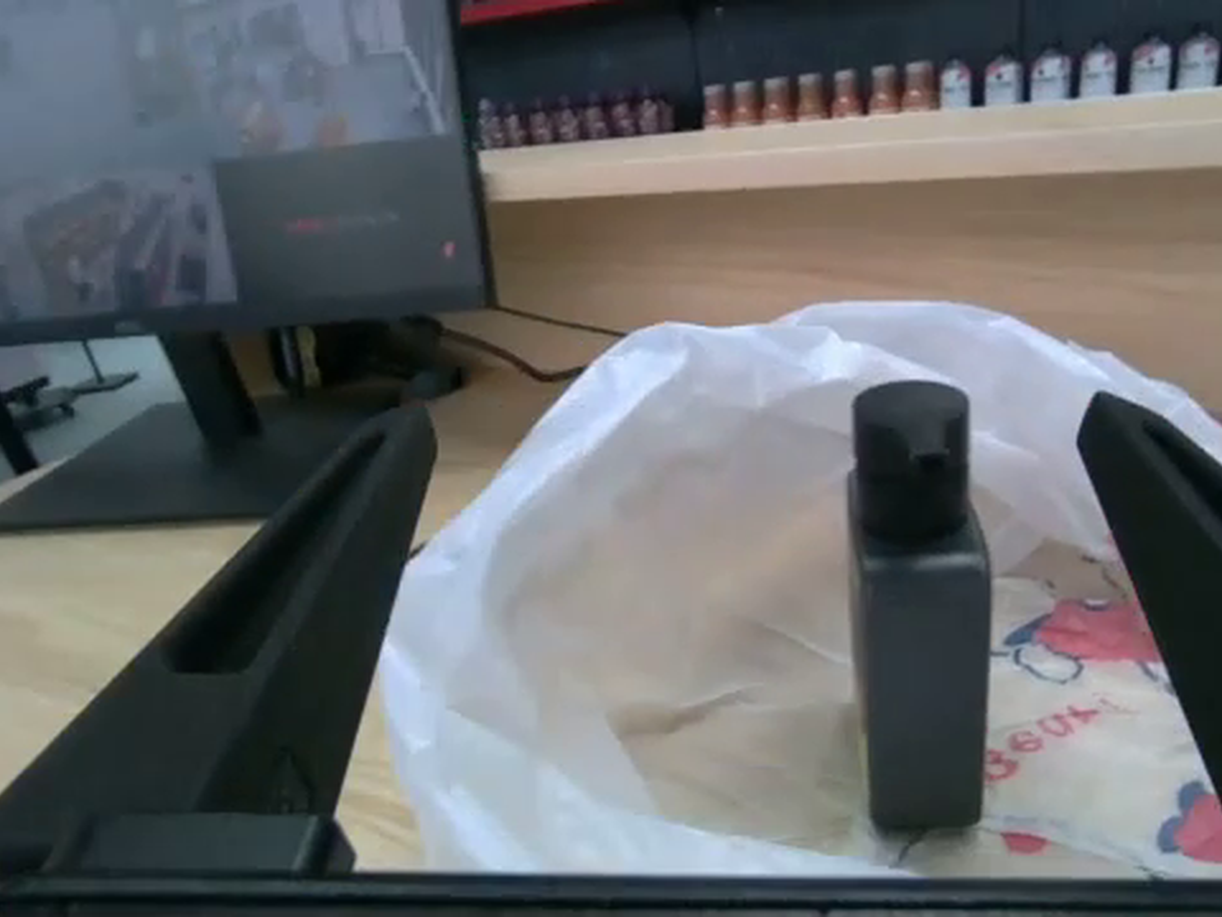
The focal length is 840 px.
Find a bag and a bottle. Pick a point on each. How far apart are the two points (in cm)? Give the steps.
Bag: at (630, 612), depth: about 31.1 cm
Bottle: at (920, 625), depth: about 22.9 cm
Difference in the image plane: about 8.7 cm
Depth difference = 31.1 - 22.9 = 8.2 cm
Straight-line distance = sqrt(difference in the image plane^2 + depth difference^2) = sqrt(8.7^2 + 8.2^2) = 12.0 cm
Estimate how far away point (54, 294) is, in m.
0.535
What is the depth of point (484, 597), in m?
0.215
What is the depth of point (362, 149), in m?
0.497
